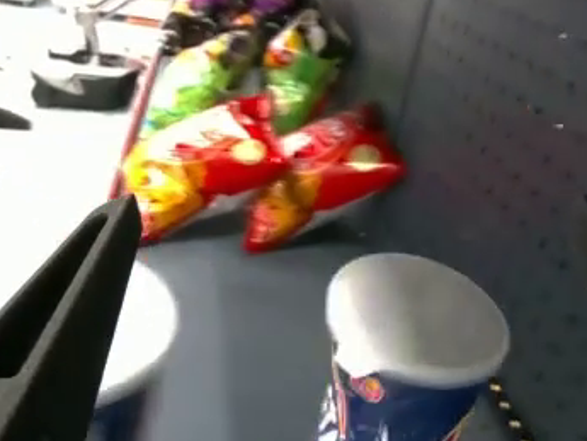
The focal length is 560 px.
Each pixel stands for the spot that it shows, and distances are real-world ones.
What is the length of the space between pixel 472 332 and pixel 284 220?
0.433 meters

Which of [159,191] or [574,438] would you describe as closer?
[574,438]

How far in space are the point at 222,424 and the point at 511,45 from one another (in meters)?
0.360

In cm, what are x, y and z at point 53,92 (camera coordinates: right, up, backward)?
(-129.0, 68.6, -304.9)

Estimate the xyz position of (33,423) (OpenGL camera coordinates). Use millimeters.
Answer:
(-37, -29, -79)

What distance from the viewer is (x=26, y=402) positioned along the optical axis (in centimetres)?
7.7

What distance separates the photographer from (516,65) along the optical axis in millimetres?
425

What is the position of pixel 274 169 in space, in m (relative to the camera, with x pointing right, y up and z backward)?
(-0.021, 0.057, -0.636)

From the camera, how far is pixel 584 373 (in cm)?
33.3

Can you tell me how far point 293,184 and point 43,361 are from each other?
567 millimetres

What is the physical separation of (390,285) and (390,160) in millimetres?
406

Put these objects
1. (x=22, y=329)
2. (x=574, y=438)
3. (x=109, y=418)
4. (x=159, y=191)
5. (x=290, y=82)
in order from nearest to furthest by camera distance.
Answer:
(x=22, y=329)
(x=109, y=418)
(x=574, y=438)
(x=159, y=191)
(x=290, y=82)

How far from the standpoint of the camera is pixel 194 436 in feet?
1.258

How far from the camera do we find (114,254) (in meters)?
0.114

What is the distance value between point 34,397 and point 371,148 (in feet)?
1.926

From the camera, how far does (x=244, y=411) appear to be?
0.406 metres

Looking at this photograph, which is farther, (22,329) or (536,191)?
(536,191)

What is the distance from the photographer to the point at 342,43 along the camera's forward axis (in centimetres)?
83.3

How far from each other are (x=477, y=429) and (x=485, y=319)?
0.743ft

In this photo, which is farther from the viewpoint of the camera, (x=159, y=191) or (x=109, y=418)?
(x=159, y=191)

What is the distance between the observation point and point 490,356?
0.207m

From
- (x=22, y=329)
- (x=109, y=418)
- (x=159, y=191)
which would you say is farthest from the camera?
(x=159, y=191)

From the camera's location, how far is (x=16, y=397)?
0.248 feet
